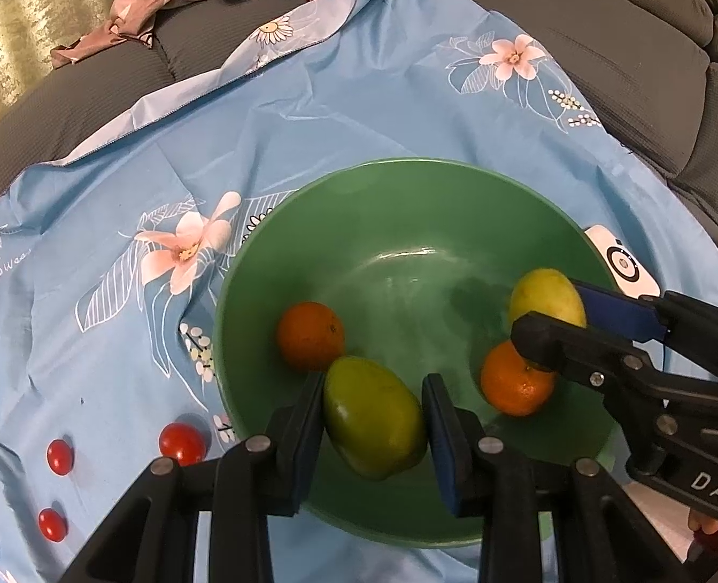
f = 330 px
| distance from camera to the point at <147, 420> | 18.8 cm |
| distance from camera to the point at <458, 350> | 20.3 cm |
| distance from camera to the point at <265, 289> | 17.7 cm |
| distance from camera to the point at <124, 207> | 30.2 cm |
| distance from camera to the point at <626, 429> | 6.3 cm |
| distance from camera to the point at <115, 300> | 22.0 cm |
